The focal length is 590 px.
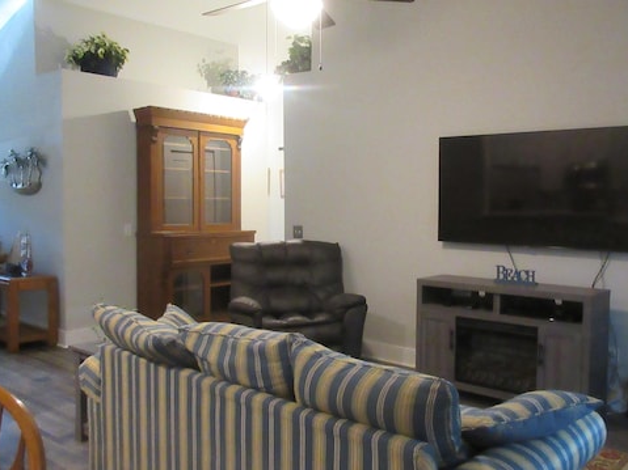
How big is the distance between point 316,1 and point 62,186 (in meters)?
3.11

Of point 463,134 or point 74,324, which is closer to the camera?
point 463,134

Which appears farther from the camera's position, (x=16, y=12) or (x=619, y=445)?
(x=16, y=12)

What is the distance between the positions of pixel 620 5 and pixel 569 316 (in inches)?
76.5

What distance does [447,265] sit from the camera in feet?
14.6

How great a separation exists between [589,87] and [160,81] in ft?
14.6

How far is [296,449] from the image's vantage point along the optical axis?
5.39ft

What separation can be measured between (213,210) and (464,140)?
2899 millimetres

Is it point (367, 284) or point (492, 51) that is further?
point (367, 284)

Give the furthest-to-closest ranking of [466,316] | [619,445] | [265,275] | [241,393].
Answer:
[265,275] → [466,316] → [619,445] → [241,393]

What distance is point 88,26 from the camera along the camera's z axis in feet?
19.1

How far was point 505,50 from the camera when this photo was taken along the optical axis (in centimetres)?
410

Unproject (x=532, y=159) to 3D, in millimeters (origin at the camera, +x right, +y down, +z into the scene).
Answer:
(1464, -508, 3910)

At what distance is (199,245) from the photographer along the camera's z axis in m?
5.78

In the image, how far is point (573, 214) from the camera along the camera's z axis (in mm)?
3752

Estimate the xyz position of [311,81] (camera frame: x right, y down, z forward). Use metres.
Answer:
(-0.02, -1.36, 5.23)

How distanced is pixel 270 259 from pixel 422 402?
345 cm

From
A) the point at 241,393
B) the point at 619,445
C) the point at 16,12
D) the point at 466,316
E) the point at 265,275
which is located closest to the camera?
the point at 241,393

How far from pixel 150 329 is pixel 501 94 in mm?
3020

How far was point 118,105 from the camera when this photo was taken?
5654mm

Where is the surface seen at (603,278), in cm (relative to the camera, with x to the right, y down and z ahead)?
(186, 28, 374)

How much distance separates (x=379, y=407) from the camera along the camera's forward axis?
4.77 feet

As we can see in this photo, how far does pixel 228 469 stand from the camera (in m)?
1.88
